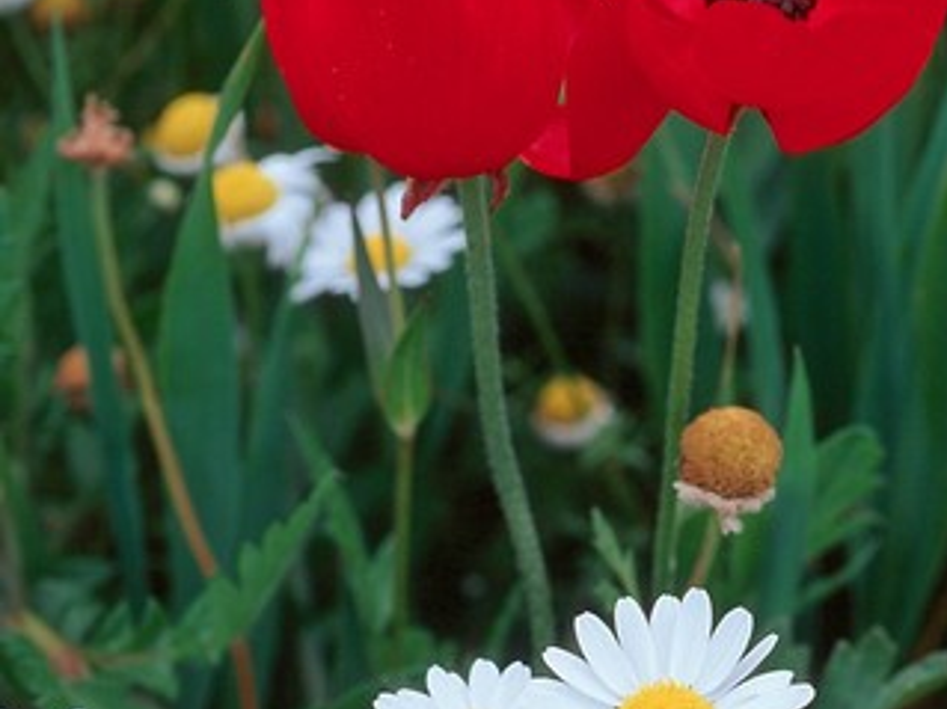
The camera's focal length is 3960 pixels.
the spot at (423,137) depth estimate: 51.5 cm
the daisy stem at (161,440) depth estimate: 68.1 cm
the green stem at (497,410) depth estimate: 56.6 cm
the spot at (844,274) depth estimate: 74.7 cm
